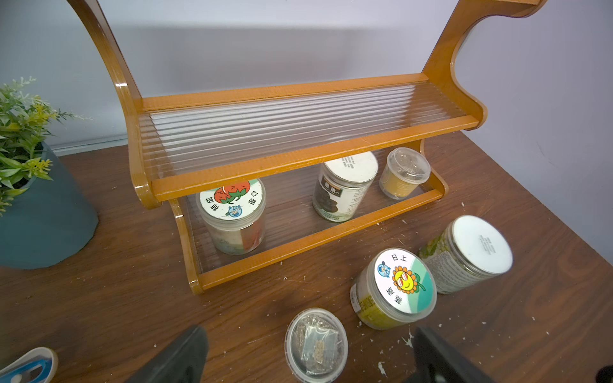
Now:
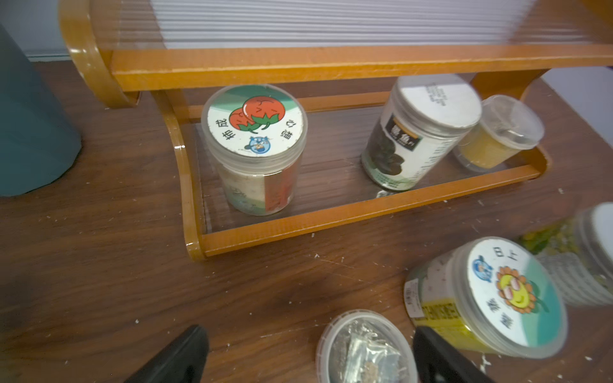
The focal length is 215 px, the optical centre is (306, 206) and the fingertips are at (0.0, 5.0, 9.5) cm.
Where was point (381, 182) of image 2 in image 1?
[327, 217]
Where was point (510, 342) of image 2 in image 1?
[402, 312]
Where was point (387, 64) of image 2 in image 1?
[303, 161]
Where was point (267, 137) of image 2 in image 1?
[239, 205]
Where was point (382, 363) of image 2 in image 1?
[326, 340]
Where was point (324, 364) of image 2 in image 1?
[288, 346]
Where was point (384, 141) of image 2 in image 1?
[322, 191]
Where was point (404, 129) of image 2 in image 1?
[331, 184]
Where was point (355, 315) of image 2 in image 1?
[307, 311]
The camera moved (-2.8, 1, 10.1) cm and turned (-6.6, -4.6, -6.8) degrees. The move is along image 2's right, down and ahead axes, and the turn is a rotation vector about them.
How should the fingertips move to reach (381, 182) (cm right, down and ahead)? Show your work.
In image 1: (327, 217)
Lens distortion: small
Without the rotation = (327, 217) rotated by (6.6, 4.6, 6.8) degrees = (345, 196)
Shift in x = 345 - 381 = -36 px
Pixels from centre = 345 - 306 = 39 px
Depth = (focal length * move right - pixels from centre * move ahead) / shift = (215 * (-2.8) - 39 * 10.1) / (-36) = (-602 - 393.9) / (-36) = -995.9 / (-36) = 27.7 cm
Right of the camera ≈ 9.6 cm
Down from the camera ≈ -2.9 cm
Offset = (right, down, depth) - fingertips = (9.6, -2.9, 27.7) - (0.0, 5.0, 9.5) = (9.6, -7.9, 18.2) cm
Is that point where the fingertips would close? no
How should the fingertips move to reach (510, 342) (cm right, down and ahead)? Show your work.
In image 1: (402, 312)
Lens distortion: small
Without the rotation = (402, 312) rotated by (6.6, 4.6, 6.8) degrees = (406, 297)
Shift in x = 406 - 510 = -104 px
Pixels from centre = 406 - 306 = 100 px
Depth = (focal length * move right - pixels from centre * move ahead) / shift = (215 * (-2.8) - 100 * 10.1) / (-104) = (-602 - 1010) / (-104) = -1612 / (-104) = 15.5 cm
Right of the camera ≈ 14.8 cm
Down from the camera ≈ 9.1 cm
Offset = (right, down, depth) - fingertips = (14.8, 9.1, 15.5) - (0.0, 5.0, 9.5) = (14.8, 4.1, 6.0) cm
Is that point where the fingertips would close? no
